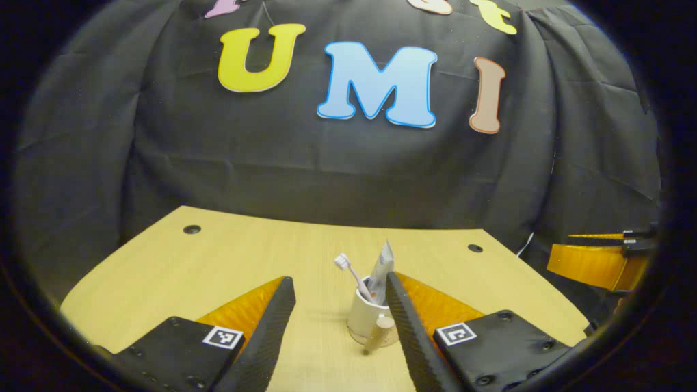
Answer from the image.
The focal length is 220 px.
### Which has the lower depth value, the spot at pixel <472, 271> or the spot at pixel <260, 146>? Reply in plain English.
Of the spot at pixel <472, 271> and the spot at pixel <260, 146>, the shallower in depth is the spot at pixel <472, 271>.

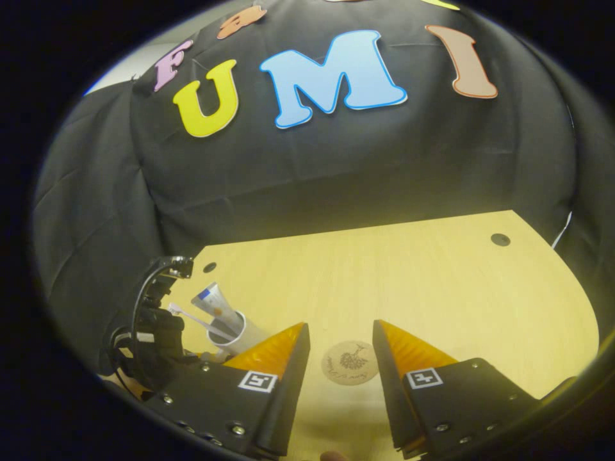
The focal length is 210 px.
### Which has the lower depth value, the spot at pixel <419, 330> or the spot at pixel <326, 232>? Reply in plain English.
Of the spot at pixel <419, 330> and the spot at pixel <326, 232>, the shallower in depth is the spot at pixel <419, 330>.

